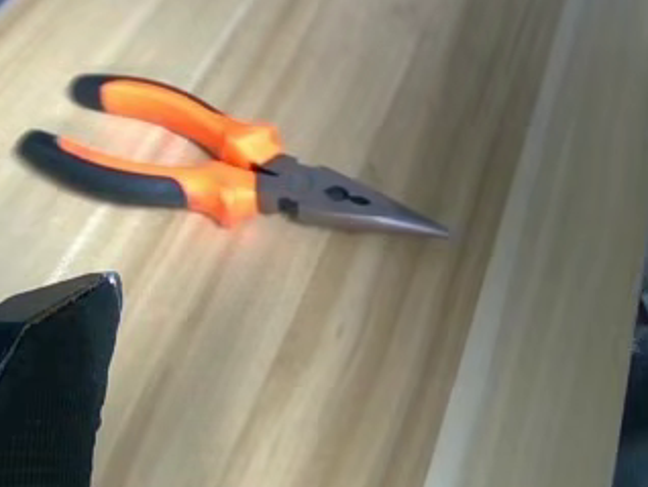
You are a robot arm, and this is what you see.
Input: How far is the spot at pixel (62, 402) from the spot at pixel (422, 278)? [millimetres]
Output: 207 millimeters
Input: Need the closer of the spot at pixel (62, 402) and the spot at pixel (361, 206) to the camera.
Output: the spot at pixel (62, 402)
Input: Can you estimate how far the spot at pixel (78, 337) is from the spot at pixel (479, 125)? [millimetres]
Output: 258 millimeters
